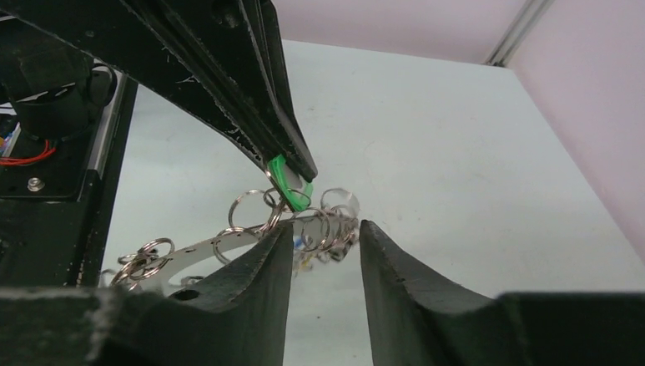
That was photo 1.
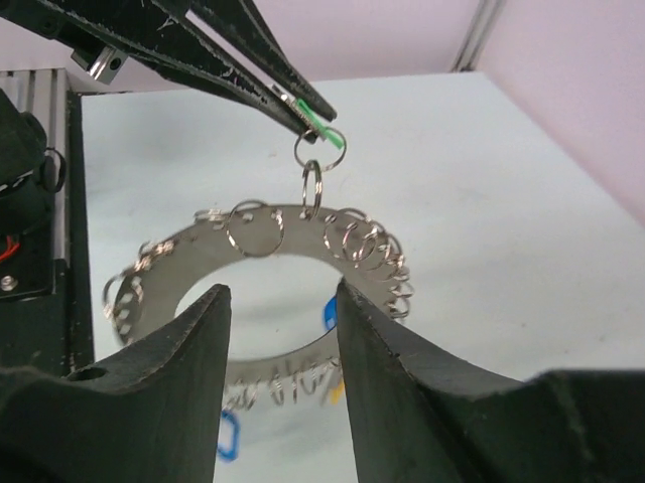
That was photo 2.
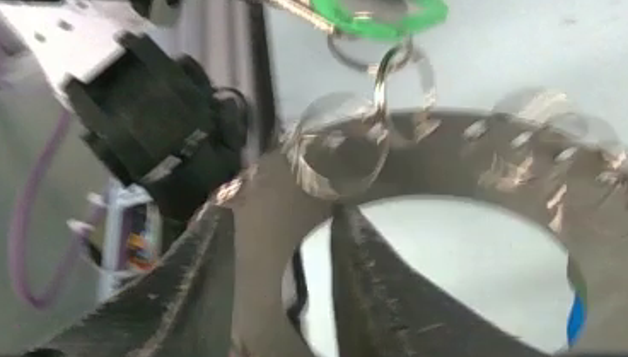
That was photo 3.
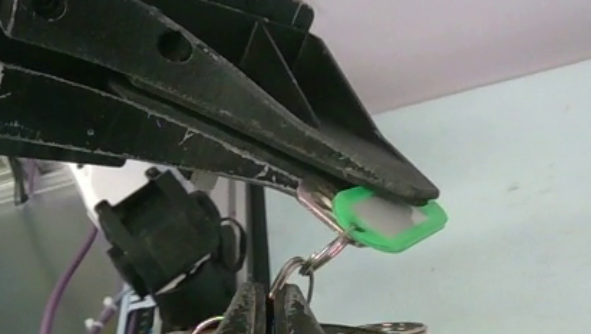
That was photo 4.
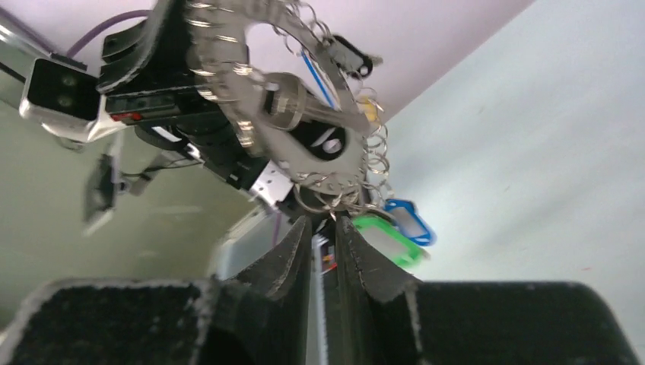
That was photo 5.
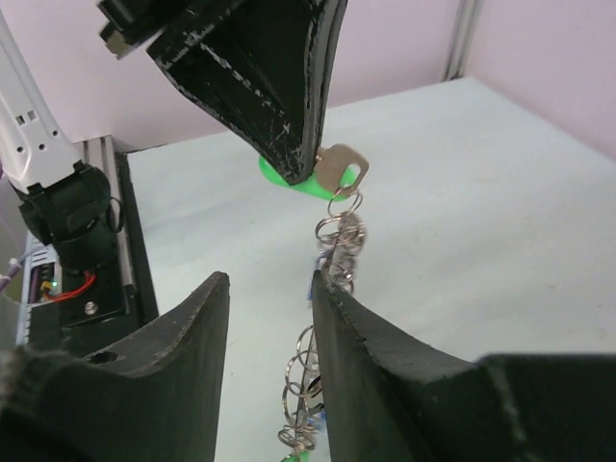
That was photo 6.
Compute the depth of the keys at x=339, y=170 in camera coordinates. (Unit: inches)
7.5 inches.
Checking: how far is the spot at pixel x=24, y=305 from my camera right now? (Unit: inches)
17.9 inches.
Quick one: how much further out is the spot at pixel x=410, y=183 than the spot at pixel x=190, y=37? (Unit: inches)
19.2 inches.
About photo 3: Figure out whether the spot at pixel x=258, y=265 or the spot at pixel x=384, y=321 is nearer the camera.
The spot at pixel x=384, y=321.
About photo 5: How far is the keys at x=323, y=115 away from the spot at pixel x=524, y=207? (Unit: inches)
12.3 inches.
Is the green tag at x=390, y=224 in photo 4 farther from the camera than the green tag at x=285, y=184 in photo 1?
Yes.
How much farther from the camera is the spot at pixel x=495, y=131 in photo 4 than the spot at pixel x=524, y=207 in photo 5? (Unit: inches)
10.3 inches.
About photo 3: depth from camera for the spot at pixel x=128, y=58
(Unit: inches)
18.1 inches.
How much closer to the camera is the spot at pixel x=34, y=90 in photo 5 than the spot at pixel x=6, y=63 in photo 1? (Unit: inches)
3.0 inches.
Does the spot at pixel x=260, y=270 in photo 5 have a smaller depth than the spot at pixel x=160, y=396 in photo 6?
No.
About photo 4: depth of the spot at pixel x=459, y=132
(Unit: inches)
26.4 inches.
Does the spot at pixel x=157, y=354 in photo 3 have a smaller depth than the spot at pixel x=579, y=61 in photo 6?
Yes.
